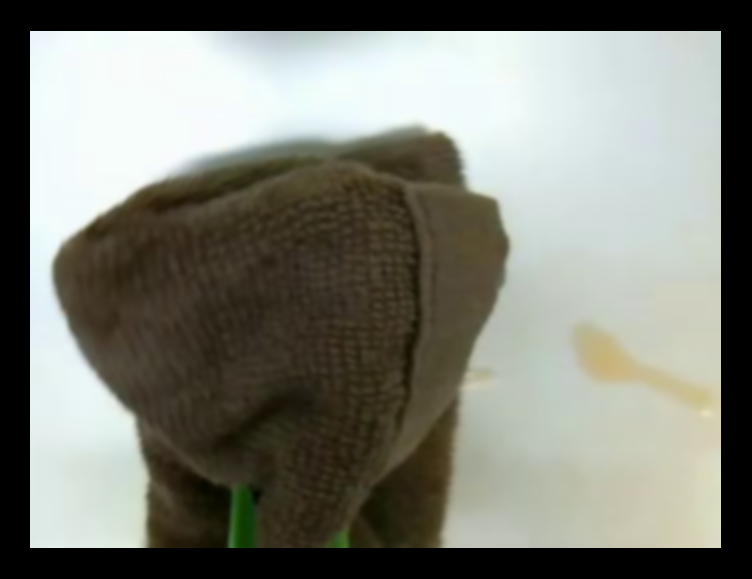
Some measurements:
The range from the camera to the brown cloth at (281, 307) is 11.0 cm.
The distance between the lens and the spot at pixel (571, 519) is 19.2 cm.
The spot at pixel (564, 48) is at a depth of 15.8 cm.
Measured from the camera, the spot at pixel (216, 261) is 11.3 cm away.
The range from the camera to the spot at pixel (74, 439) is 16.3 cm.
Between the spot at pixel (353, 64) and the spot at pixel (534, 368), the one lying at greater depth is the spot at pixel (534, 368).
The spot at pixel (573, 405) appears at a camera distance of 18.2 cm.
